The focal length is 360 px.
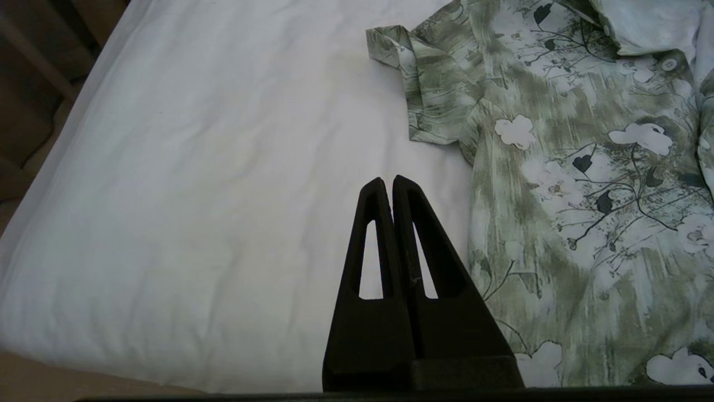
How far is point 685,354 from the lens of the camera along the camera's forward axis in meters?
0.276

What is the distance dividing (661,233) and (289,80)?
14.89 inches

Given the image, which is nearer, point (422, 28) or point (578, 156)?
point (578, 156)

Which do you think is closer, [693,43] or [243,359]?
[243,359]

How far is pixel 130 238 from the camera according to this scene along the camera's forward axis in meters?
0.305

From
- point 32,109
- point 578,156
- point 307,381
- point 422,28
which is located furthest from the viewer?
point 32,109

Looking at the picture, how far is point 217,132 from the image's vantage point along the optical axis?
0.359 metres

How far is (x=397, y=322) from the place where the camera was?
76mm

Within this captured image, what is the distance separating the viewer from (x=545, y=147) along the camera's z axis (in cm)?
34.6

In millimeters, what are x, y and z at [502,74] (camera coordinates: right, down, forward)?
(157, -145, 400)

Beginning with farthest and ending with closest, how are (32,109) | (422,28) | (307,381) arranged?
1. (32,109)
2. (422,28)
3. (307,381)

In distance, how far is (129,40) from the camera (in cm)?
41.5

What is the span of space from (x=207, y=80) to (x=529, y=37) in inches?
14.89

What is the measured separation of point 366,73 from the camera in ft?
1.329

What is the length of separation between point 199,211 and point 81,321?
5.01 inches

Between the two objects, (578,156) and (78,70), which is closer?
(578,156)

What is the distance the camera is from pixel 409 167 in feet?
1.121

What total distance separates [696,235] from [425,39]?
12.77 inches

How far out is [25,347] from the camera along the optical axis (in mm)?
301

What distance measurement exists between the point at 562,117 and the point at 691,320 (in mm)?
203

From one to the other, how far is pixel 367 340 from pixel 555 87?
16.13 inches

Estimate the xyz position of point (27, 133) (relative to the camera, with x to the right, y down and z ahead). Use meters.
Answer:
(-0.984, -0.216, 1.068)

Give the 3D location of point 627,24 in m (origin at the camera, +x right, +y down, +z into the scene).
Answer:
(0.306, -0.208, 0.415)
